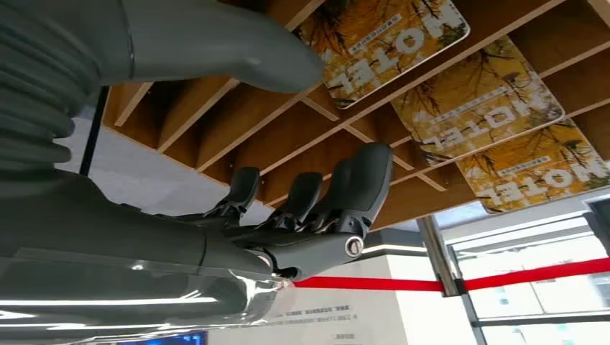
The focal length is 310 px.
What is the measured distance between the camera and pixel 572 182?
0.118 m

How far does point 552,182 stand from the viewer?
0.398ft

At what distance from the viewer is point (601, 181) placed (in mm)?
114
